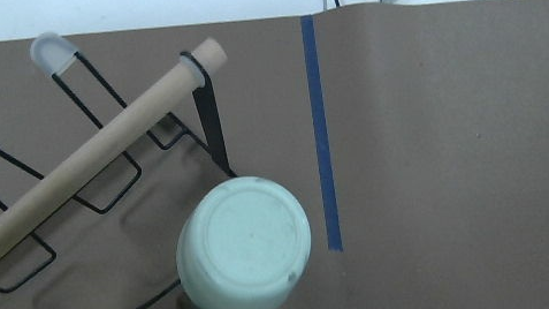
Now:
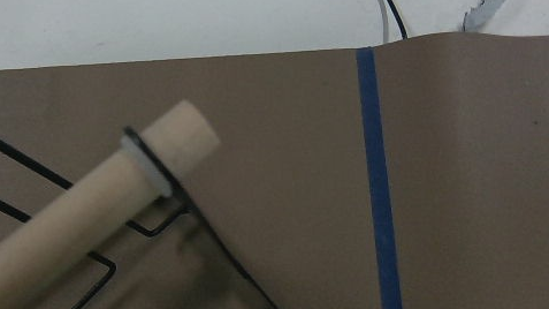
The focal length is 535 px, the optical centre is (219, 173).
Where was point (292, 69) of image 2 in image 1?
[257, 31]
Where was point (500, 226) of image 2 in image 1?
[399, 135]
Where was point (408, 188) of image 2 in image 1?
[338, 112]
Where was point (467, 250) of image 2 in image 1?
[378, 152]
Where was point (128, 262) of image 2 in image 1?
[147, 170]
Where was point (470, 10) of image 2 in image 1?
out of view
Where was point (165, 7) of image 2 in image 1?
out of view
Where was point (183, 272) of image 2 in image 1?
[186, 175]
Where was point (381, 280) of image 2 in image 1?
[321, 174]
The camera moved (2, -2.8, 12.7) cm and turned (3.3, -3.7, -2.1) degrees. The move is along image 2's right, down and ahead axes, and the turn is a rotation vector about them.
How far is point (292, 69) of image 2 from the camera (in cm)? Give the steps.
Same point in image 1: (257, 31)
Lens distortion: small
Without the rotation = (257, 31) rotated by (-3.3, 3.7, 2.1) degrees = (296, 65)
Parallax in x = 296 - 292 = 4 px, too small to triangulate
Depth ≈ 32.0 cm
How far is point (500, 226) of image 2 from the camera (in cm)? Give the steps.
Same point in image 1: (399, 135)
Lens distortion: small
Without the rotation = (399, 135) rotated by (-3.3, 3.7, 2.1) degrees = (439, 173)
Parallax in x = 439 - 500 = -61 px
Pixels from centre = 439 - 219 = 220 px
Depth = (focal length · move right - pixels from centre · move ahead) / parallax = (535 · 2 - 220 · 12.7) / (-61) = (1070 - 2794) / (-61) = -1724 / (-61) = 28.3 cm
